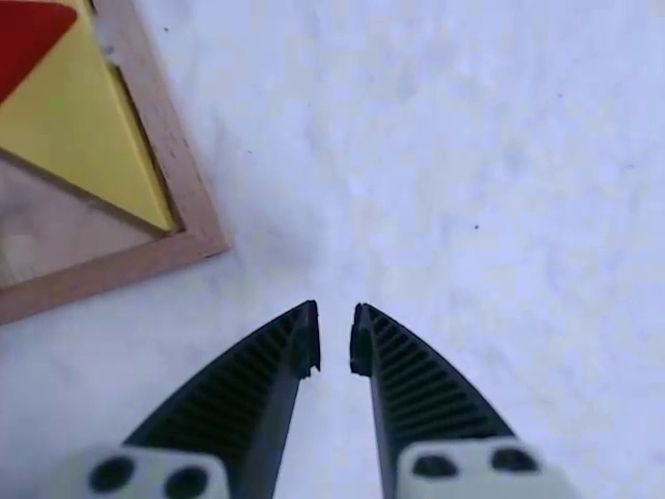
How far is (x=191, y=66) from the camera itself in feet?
0.432

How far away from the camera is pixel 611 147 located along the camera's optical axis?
144 millimetres

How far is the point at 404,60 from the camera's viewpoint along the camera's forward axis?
0.442ft

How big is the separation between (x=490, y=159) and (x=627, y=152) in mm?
42

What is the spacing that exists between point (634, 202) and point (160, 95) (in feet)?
0.481

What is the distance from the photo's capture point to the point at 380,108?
13.7 cm

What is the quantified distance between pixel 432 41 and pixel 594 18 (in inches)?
1.87

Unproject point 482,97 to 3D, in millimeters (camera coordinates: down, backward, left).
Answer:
(-45, -138, -41)

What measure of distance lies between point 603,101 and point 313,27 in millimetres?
88

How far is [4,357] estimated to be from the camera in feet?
0.485

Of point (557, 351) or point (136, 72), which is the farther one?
point (557, 351)

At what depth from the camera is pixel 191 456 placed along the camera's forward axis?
2.97 inches

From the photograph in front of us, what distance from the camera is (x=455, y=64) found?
0.136m

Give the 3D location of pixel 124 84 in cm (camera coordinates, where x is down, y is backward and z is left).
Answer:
(-4.5, -12.9, 6.0)

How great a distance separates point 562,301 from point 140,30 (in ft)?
0.495

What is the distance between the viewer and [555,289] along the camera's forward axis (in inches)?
6.02

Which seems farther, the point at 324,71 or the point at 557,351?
the point at 557,351

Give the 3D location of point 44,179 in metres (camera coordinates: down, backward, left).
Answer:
(-0.020, -0.133, 0.085)

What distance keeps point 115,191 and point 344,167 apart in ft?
0.215

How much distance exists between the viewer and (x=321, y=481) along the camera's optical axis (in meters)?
0.164
